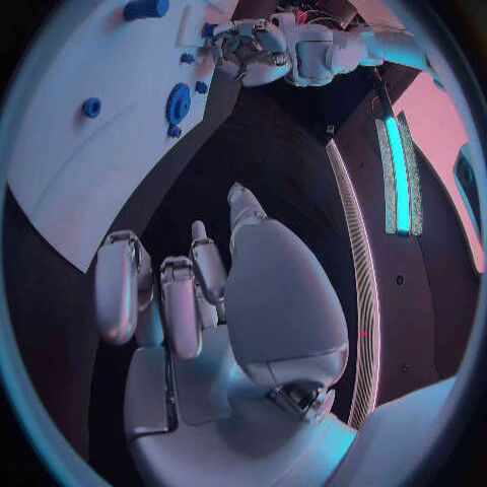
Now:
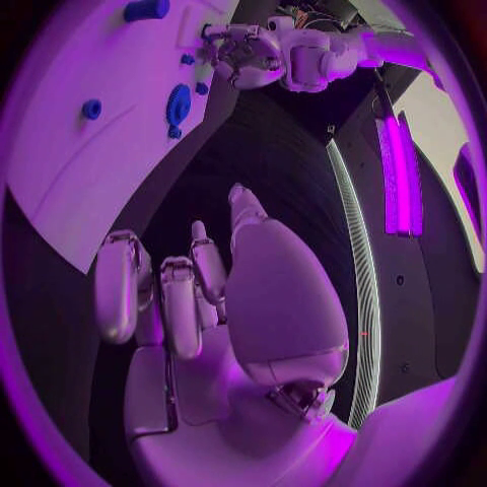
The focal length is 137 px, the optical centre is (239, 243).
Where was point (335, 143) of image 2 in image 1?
[335, 143]
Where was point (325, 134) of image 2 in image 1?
[324, 134]
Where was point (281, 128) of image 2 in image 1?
[281, 128]
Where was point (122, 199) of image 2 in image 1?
[121, 198]
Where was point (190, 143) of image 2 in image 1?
[189, 142]
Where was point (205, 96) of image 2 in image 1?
[205, 96]
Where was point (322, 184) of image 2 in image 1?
[321, 184]
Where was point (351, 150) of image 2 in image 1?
[351, 151]
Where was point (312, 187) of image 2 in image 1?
[312, 187]
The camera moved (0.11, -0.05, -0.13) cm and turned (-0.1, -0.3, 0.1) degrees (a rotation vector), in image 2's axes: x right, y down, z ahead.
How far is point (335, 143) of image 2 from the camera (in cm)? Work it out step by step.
Same point in image 1: (335, 143)
Lens distortion: too large to triangulate
Depth by eye ≈ 174.7 cm
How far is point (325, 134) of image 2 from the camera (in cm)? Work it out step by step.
Same point in image 1: (324, 134)
Lens distortion: too large to triangulate
Depth by eye ≈ 192.0 cm
